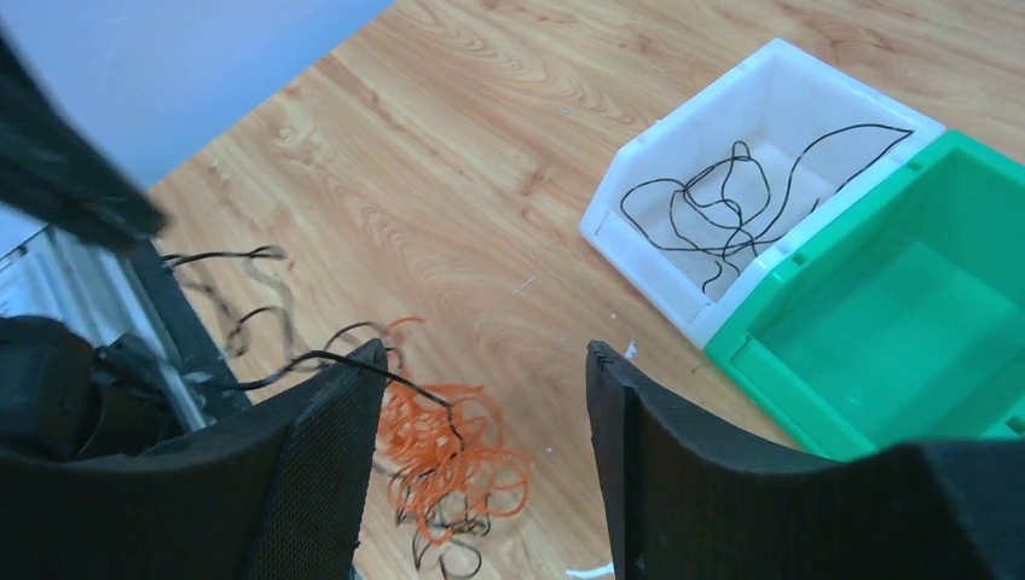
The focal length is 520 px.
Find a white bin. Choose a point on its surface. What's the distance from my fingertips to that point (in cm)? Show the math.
Where the fingertips would meet: at (486, 355), depth ≈ 14.9 cm
White bin: at (641, 259), depth ≈ 34.0 cm
Ahead = object depth - fingertip depth = 34.0 - 14.9 = 19.1 cm
Right of the fingertips ≈ 9.3 cm
Down from the fingertips ≈ -3.8 cm
Total distance = sqrt(ahead^2 + right^2 + down^2) = sqrt(19.1^2 + 9.3^2 + (-3.8)^2) = 21.6 cm
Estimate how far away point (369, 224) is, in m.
0.46
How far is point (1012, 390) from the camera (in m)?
0.25
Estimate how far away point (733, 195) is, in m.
0.39
